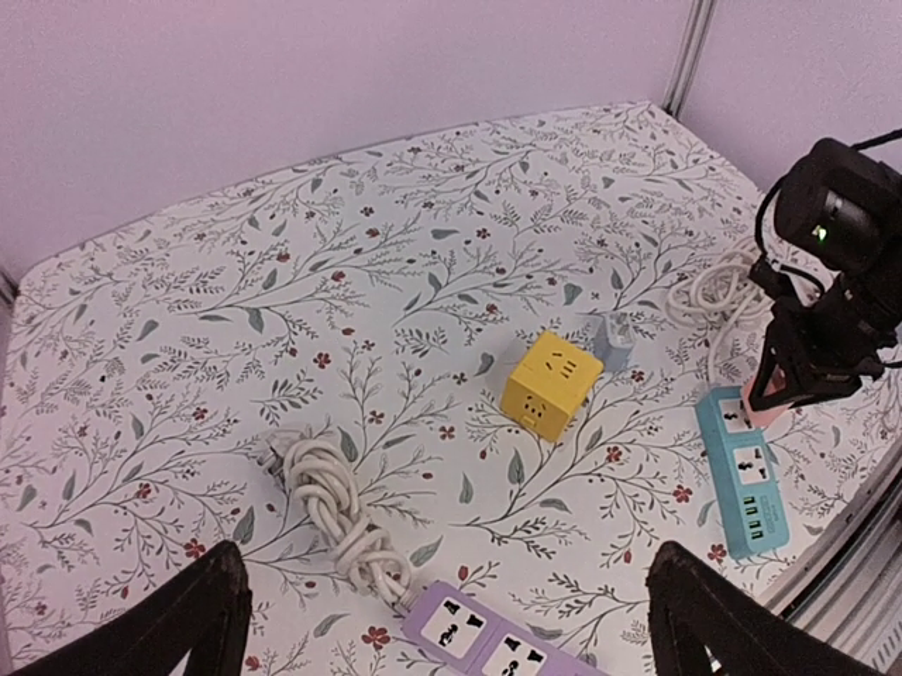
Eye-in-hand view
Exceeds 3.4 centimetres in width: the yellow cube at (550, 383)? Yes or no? Yes
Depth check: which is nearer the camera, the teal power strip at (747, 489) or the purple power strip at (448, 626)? The purple power strip is closer.
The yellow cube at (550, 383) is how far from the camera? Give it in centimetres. Somewhere near 36.5 centimetres.
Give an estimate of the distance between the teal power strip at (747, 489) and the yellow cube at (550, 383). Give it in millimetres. About 202 millimetres.
